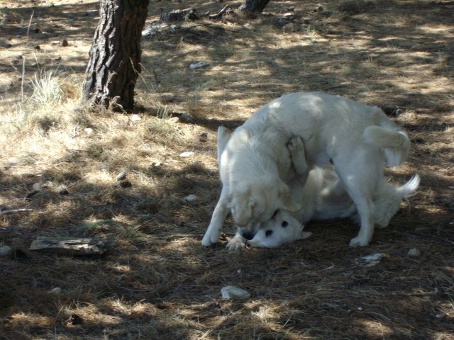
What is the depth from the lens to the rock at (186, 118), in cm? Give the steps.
Edges: (178, 117), (193, 119)
Real span parallel to the image plane ≈ 18.8 cm
Span in the image = sqrt((193 - 178)^2 + (119 - 117)^2) = 15 px
Focal length ≈ 600 px
Depth = focal length * real span / span in the image = 600 * 18.8 / 15 = 752.0 cm
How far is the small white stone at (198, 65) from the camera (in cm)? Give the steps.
Edges: (189, 67), (207, 63)
Real span parallel to the image plane ≈ 30.2 cm
Span in the image = sqrt((207 - 189)^2 + (67 - 63)^2) = 18 px
Depth = focal length * real span / span in the image = 600 * 30.2 / 18 = 1006.7 cm
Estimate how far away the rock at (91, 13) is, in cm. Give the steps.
Edges: (84, 13), (99, 13)
Real span parallel to the image plane ≈ 32.3 cm
Span in the image = 99 - 84 = 15 px
Depth = focal length * real span / span in the image = 600 * 32.3 / 15 = 1292.0 cm
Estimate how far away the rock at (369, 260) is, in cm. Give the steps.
Edges: (356, 264), (386, 255)
Real span parallel to the image plane ≈ 23.2 cm
Span in the image = sqrt((386 - 356)^2 + (264 - 255)^2) = 31 px
Depth = focal length * real span / span in the image = 600 * 23.2 / 31 = 449.0 cm
